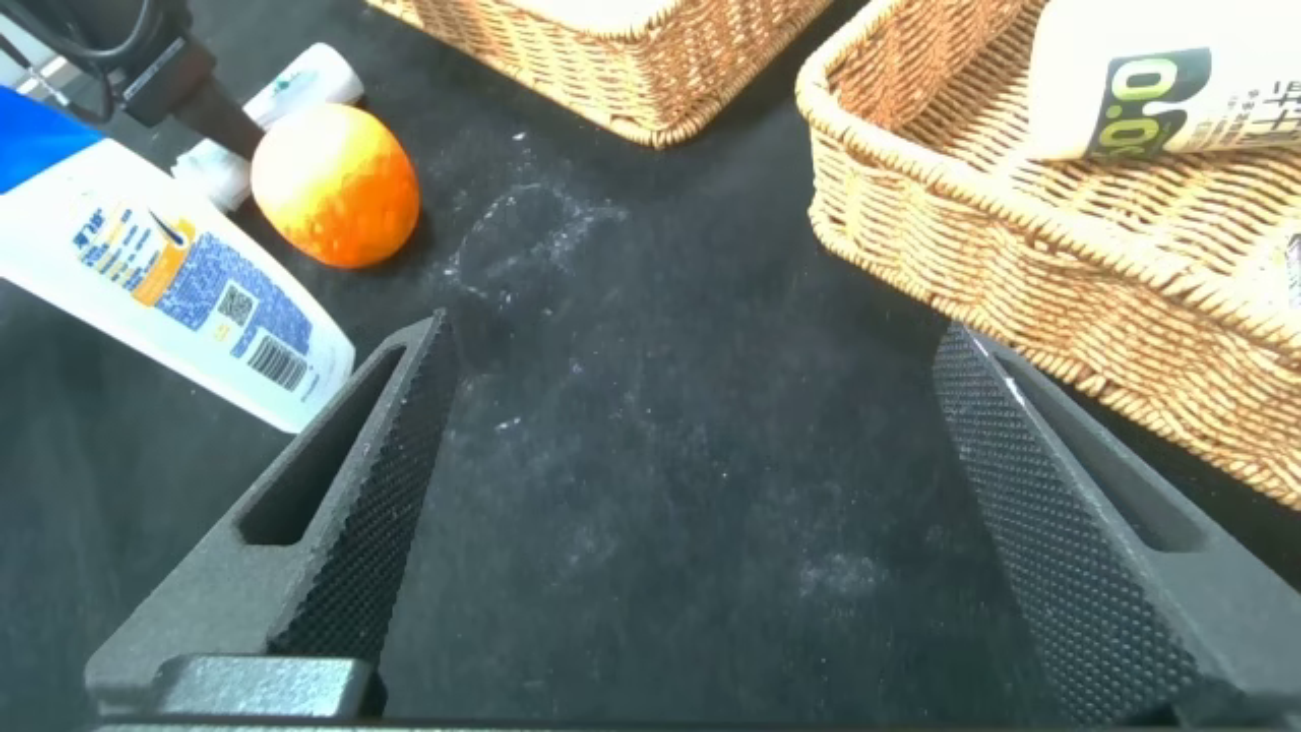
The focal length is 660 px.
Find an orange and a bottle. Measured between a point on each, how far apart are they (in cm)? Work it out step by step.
Orange: at (336, 190), depth ≈ 30.2 cm
Bottle: at (125, 251), depth ≈ 21.9 cm
Difference across the image ≈ 5.4 cm
Depth difference = 30.2 - 21.9 = 8.3 cm
Straight-line distance = √(difference across the image² + depth difference²) = √(5.4² + 8.3²) = 9.9 cm
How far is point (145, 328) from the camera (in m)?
0.230
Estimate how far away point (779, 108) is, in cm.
32.2
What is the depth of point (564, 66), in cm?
33.7
